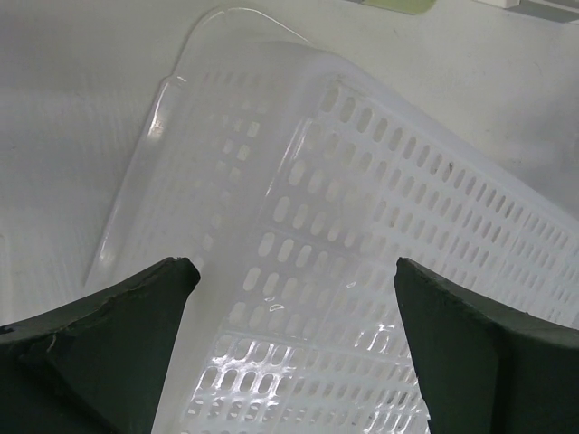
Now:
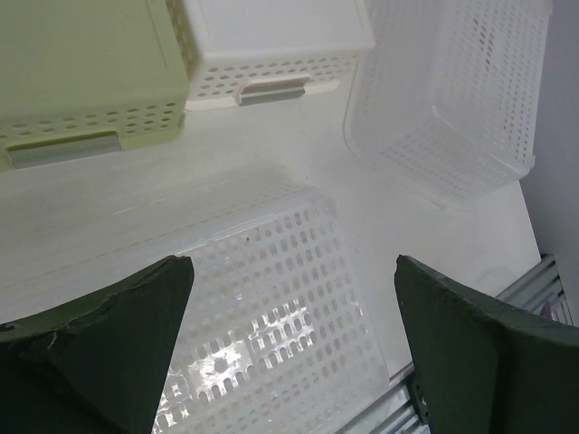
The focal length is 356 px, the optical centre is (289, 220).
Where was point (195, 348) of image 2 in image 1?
hidden
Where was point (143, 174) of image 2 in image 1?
[369, 46]
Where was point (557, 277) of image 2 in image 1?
out of view
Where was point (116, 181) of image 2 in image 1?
[340, 42]
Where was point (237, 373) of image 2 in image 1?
hidden
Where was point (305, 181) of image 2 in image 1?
[514, 126]
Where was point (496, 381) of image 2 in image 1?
on the gripper
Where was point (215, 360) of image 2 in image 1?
hidden
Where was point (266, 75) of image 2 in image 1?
out of view
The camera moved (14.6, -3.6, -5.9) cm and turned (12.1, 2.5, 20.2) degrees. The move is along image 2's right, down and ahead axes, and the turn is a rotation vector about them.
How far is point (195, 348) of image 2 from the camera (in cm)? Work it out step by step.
Same point in image 1: hidden, so can't triangulate
Estimated depth ≈ 24.1 cm
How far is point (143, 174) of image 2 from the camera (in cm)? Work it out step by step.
Same point in image 1: (369, 46)
Lens distortion: small
Corrected for the turn = (369, 46) rotated by (-12.1, -2.5, -20.2) degrees = (301, 118)
Parallax in x = 301 - 143 = 158 px
Pixels from centre = 301 - 289 = 12 px
Depth = (focal length * move right - pixels from centre * move ahead) / parallax = (356 * 14.6 - 12 * (-5.9)) / 158 = (5197.6 - (-70.8)) / 158 = 5268.4 / 158 = 33.3 cm
